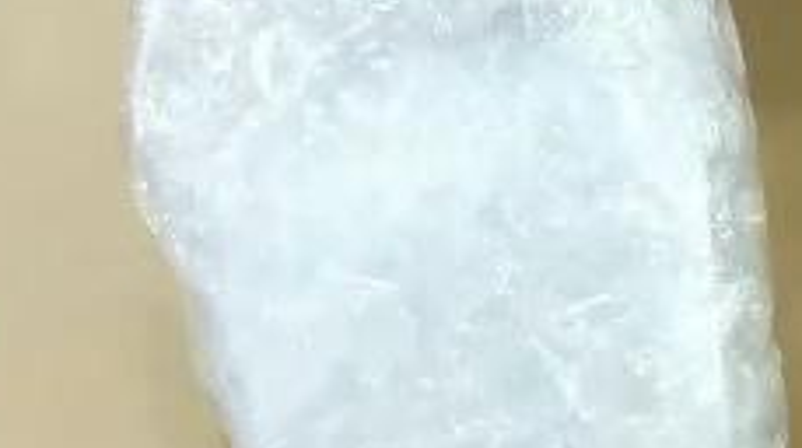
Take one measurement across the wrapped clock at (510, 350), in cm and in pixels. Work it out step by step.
Actual span ≈ 5.2 cm
Edge pixels: (212, 390), (767, 316)
Span in pixels = sqrt((767 - 212)^2 + (390 - 316)^2) = 560 px
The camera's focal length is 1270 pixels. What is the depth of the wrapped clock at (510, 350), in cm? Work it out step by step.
Distance from the camera = focal length * actual span / span in pixels = 1270 * 5.2 / 560 = 11.8 cm
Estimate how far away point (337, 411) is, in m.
0.114
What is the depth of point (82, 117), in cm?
21.3
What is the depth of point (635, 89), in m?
0.108
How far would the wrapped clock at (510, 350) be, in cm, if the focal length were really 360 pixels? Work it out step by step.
Distance from the camera = focal length * actual span / span in pixels = 360 * 5.2 / 560 = 3.3 cm
